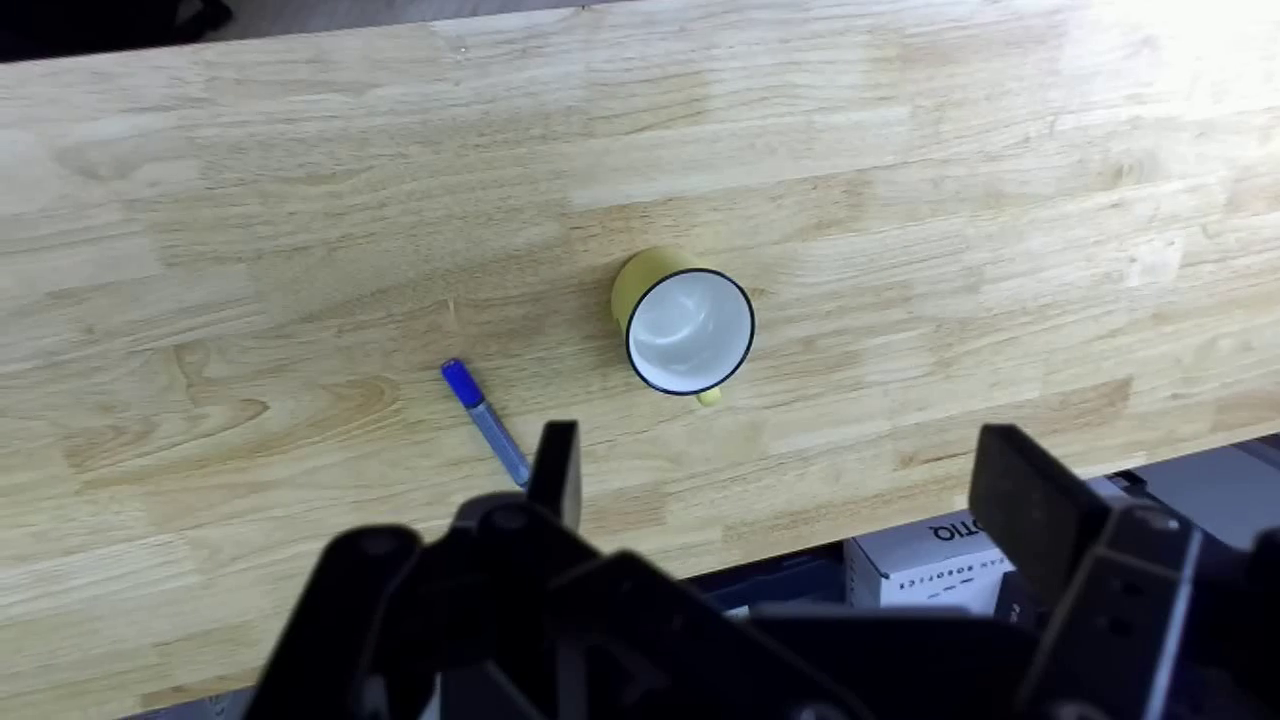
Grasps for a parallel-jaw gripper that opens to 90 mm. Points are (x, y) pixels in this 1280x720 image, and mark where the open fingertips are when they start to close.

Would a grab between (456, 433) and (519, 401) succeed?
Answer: Yes

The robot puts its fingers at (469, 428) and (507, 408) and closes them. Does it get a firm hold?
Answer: Yes

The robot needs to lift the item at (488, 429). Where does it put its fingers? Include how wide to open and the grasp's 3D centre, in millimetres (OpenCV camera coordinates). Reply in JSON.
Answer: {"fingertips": [[466, 427], [508, 405]], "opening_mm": 38, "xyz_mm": [-127, 42, 597]}

